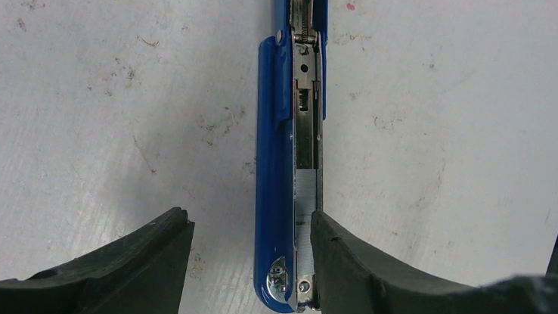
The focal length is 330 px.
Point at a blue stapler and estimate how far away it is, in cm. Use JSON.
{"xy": [291, 97], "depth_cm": 16.1}
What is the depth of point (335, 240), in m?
0.103
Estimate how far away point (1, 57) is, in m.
0.151
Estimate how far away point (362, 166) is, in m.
0.200
